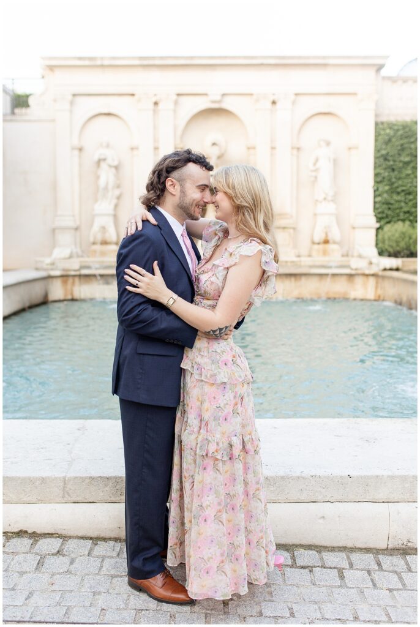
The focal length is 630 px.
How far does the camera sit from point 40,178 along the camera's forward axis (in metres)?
16.5

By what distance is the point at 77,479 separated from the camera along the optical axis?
2875 millimetres

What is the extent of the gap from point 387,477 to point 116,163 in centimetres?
1403

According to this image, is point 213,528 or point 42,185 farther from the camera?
point 42,185

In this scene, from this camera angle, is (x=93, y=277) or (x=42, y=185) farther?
(x=42, y=185)

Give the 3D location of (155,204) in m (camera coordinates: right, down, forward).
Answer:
(-0.22, -0.45, 2.59)

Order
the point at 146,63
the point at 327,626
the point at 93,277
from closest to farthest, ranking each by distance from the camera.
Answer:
the point at 327,626 < the point at 93,277 < the point at 146,63

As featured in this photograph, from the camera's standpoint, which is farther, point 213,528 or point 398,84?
point 398,84

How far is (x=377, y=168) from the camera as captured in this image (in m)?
16.8

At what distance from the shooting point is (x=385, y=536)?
2844mm

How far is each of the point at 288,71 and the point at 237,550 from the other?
1517 cm

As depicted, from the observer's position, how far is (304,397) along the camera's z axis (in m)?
5.49

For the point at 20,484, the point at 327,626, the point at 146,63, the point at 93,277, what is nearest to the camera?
the point at 327,626

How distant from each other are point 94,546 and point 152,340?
1081 millimetres

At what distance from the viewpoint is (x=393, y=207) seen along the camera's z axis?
1677cm

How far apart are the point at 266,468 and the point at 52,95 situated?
49.5 feet

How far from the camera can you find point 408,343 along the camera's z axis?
7938 mm

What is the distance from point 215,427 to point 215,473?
0.17 metres

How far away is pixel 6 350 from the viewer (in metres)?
7.45

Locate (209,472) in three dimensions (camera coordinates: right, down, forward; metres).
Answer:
(0.00, 0.60, 2.38)

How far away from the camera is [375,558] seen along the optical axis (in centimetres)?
278

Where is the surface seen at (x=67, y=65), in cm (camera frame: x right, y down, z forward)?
(-353, -615, 1555)

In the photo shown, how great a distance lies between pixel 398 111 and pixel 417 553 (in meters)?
16.0
